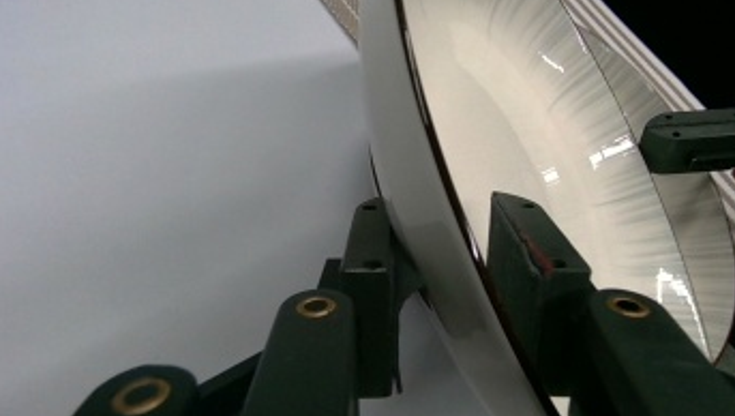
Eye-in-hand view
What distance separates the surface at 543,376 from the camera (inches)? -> 3.0
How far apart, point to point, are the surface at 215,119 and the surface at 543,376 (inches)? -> 6.0
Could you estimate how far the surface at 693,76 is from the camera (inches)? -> 17.2
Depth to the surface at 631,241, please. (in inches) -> 7.9
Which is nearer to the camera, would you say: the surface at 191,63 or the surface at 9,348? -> surface at 9,348
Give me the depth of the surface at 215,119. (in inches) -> 7.3
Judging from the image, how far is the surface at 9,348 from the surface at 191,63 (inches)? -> 4.7
